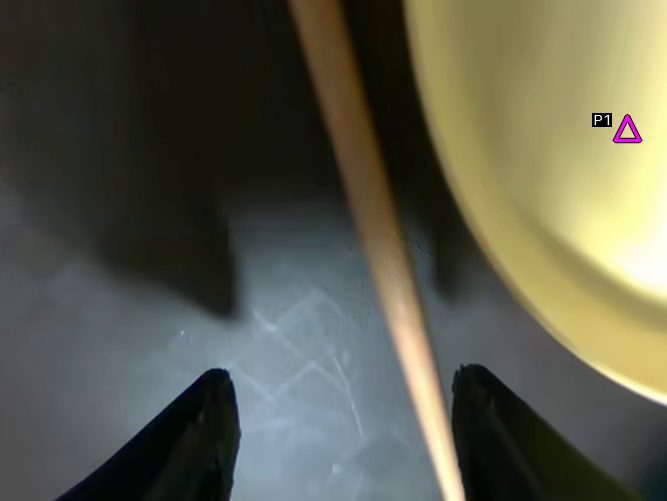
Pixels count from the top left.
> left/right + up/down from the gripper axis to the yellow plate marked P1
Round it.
5cm to the right, 4cm up.
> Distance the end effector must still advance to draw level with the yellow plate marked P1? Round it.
Approximately 2cm.
